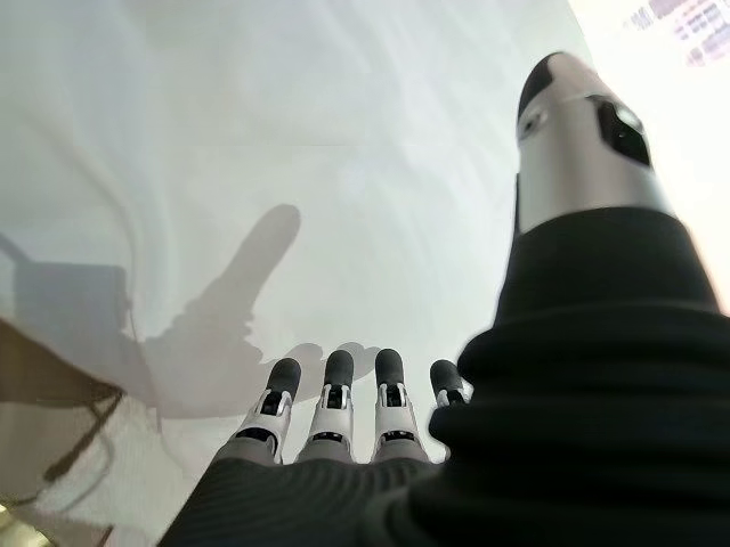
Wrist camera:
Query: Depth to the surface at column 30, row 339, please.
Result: 18.3 cm from the camera.
